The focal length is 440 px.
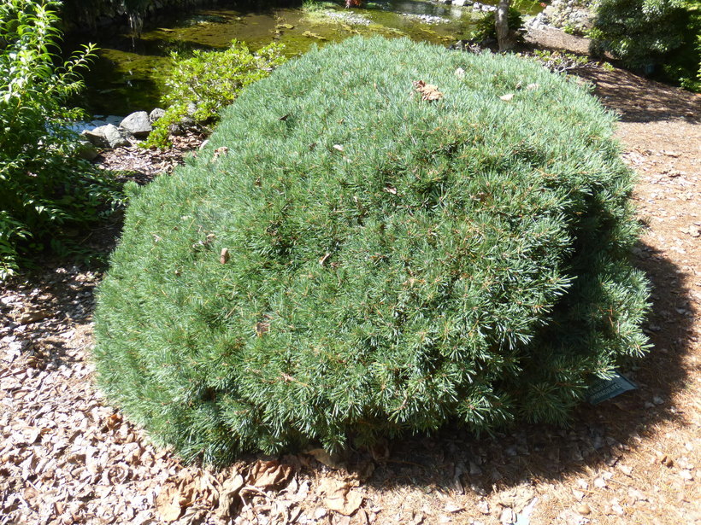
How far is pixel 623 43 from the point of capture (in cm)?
888

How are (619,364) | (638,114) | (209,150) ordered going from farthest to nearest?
(638,114) → (209,150) → (619,364)

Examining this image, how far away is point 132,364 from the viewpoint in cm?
226

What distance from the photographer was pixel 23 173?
322 centimetres

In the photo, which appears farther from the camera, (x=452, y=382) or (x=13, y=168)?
(x=13, y=168)

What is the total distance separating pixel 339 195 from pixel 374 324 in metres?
0.64

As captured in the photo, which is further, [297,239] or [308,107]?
[308,107]

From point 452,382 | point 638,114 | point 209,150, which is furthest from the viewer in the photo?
point 638,114

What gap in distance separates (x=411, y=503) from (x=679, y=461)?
1331 millimetres

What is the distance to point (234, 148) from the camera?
270 centimetres

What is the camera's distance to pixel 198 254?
226cm

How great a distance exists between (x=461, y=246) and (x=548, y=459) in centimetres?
123

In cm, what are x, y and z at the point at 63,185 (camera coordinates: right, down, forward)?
(-257, -69, 399)

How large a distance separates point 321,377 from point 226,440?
682mm

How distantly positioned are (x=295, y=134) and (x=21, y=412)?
2.19m

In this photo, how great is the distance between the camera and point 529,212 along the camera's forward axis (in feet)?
6.35

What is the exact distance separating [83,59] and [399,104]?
8.61 ft

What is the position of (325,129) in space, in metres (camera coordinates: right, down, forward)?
(-0.14, -0.73, 2.43)

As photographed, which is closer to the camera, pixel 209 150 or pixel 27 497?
pixel 27 497

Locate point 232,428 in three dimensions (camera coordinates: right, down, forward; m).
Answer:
(-0.54, 0.76, 2.04)

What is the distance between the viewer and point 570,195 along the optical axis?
2.08m

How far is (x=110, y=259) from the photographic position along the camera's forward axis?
278 centimetres

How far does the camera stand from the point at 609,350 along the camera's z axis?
2174 millimetres
